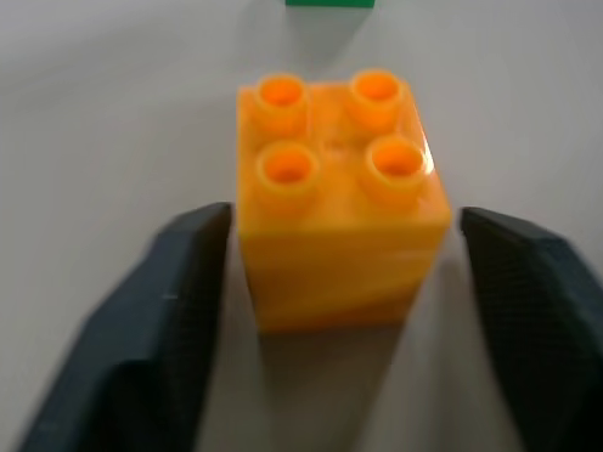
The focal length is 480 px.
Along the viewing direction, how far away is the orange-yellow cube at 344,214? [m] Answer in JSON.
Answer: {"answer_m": 0.077}
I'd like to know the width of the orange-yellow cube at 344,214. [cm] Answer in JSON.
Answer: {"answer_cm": 3.4}
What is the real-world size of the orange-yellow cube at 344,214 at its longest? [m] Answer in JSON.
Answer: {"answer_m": 0.049}
